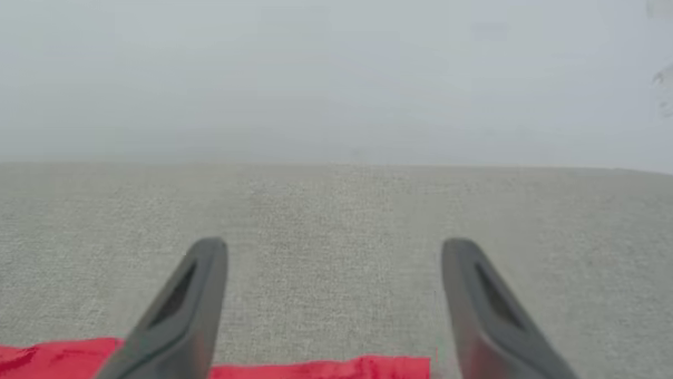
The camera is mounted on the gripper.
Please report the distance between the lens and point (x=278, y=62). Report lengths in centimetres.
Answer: about 63.9 cm
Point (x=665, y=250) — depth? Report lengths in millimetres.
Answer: about 381 mm
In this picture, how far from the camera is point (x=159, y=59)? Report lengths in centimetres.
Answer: about 64.5 cm
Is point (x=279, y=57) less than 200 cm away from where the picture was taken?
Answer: yes
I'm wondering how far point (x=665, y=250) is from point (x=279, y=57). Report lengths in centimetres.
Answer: about 43.6 cm
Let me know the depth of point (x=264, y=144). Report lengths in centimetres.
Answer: about 69.6 cm
